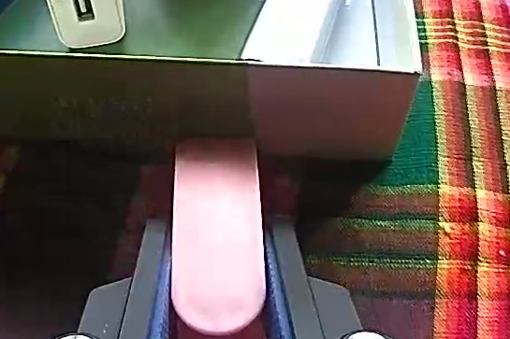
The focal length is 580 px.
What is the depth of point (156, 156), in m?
0.149
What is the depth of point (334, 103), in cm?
12.6
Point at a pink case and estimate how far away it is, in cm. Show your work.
Pixel: (218, 243)
Edges: (171, 256), (264, 256)
Size in the image = 264 − 171 = 93 px
Actual size ≈ 1.7 cm
Depth = focal length × actual size ÷ size in the image = 580 × 1.7 ÷ 93 = 10.6 cm
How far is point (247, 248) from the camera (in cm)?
10.5
